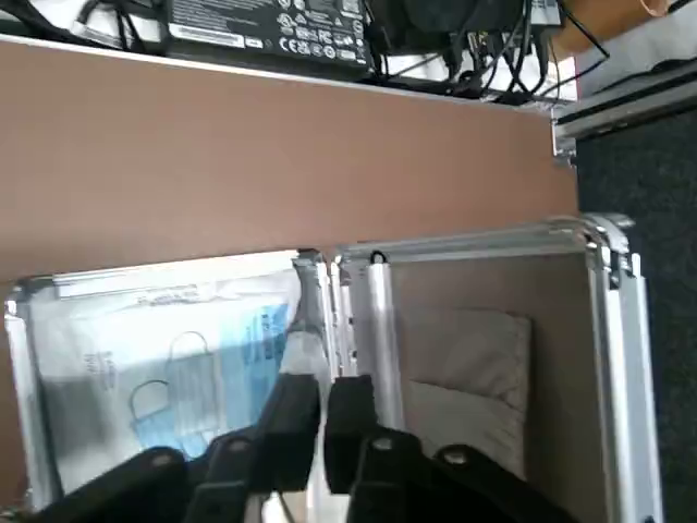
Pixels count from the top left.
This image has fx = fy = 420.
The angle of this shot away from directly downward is 30 degrees.
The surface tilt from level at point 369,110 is 0 degrees.
